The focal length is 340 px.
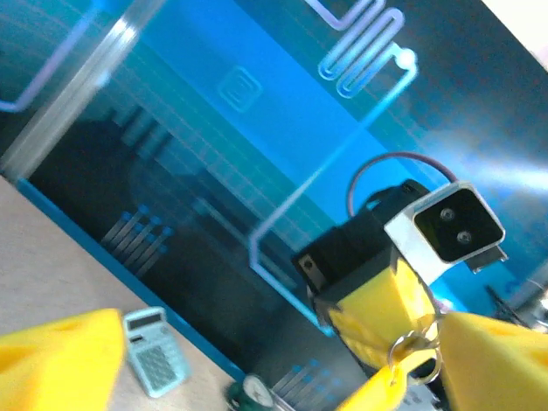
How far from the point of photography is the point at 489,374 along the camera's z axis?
0.235ft

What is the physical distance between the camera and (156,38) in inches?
28.06

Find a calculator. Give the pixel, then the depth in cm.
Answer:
(156,353), 60.8 cm

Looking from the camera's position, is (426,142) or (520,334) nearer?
(520,334)

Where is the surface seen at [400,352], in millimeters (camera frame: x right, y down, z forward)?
(57, 67, 153)

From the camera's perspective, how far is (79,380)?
75mm

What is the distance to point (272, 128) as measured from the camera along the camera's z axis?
28.77 inches

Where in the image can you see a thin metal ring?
(401, 349)

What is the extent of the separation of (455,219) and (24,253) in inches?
26.55

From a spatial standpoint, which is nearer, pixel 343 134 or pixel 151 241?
pixel 343 134

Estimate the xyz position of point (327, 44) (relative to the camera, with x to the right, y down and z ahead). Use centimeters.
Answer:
(11.0, -33.3, 69.8)

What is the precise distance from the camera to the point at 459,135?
0.72 meters

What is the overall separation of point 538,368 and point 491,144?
31.07 inches

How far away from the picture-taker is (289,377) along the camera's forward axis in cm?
81.2

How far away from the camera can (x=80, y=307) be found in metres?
0.59

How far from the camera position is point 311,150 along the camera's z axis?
2.411 feet

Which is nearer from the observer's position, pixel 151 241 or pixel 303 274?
pixel 303 274

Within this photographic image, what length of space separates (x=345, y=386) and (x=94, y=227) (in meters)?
0.70

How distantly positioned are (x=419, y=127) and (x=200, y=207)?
0.50 meters
